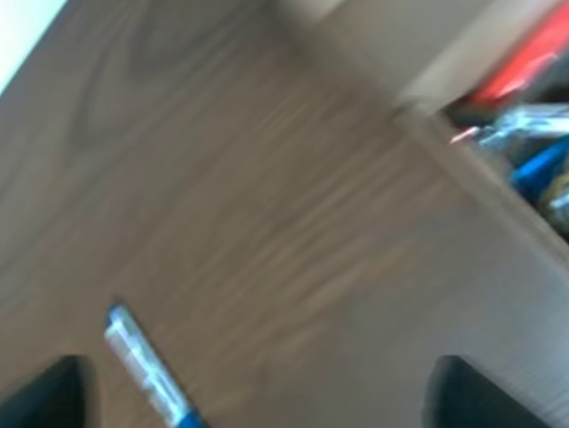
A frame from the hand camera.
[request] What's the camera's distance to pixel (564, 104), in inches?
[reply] 13.2 inches
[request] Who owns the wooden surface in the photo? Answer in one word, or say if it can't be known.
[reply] Unknown
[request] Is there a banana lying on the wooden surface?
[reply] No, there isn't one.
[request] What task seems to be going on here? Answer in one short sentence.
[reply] The gripper seems to be about to pick up a pen, perhaps to put it in the box.
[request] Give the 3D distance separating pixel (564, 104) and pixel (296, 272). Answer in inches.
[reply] 7.9 inches
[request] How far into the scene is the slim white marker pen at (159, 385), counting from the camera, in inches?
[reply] 17.1 inches
